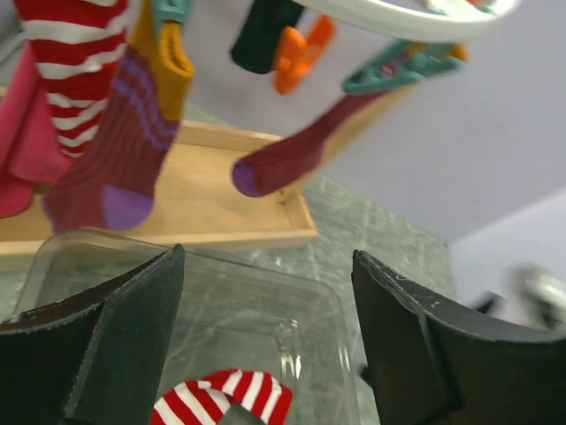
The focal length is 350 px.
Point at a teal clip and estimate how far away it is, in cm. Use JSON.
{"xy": [395, 68], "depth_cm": 23.5}
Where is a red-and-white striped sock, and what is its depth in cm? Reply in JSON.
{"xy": [201, 402], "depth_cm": 44.6}
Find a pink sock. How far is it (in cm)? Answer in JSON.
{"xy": [263, 172], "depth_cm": 47.5}
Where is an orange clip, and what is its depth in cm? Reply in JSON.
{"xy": [297, 55], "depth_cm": 19.4}
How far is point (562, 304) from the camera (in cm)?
25.9
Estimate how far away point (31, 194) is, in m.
0.43
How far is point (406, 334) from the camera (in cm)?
8.5
